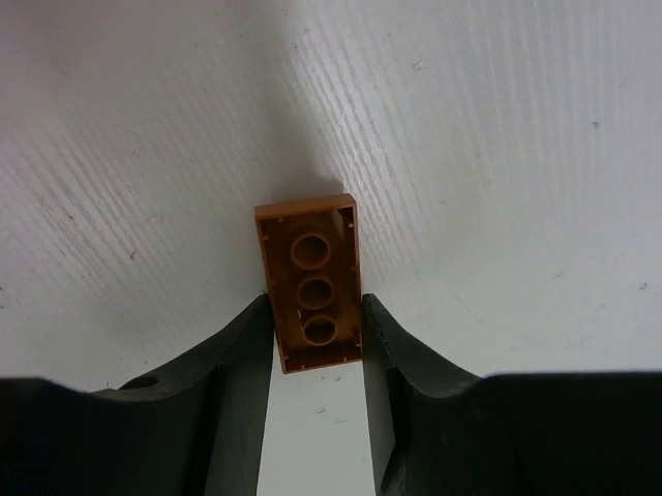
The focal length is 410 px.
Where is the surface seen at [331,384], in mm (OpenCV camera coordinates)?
(-1, 58, 177)

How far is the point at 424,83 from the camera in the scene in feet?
0.421

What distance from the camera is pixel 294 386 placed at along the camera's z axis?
6.86 inches

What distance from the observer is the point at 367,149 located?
0.442 feet

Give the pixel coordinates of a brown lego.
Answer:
(308, 284)

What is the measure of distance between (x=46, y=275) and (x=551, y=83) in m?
0.181

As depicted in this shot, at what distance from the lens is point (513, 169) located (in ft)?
0.483

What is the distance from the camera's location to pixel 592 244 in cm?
16.9

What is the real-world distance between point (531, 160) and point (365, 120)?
0.064 meters

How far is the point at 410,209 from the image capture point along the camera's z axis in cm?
14.7

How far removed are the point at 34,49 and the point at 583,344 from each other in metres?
0.239

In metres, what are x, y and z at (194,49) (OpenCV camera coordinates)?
(-0.039, -0.057, 0.114)

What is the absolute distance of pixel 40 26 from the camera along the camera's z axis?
10.5 centimetres

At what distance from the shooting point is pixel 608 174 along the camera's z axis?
155 millimetres

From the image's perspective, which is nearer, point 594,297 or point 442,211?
point 442,211

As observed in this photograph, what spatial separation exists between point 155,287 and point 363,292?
7.6 centimetres

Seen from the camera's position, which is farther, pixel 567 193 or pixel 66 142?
pixel 567 193

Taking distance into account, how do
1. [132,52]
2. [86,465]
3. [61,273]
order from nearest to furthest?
1. [86,465]
2. [132,52]
3. [61,273]
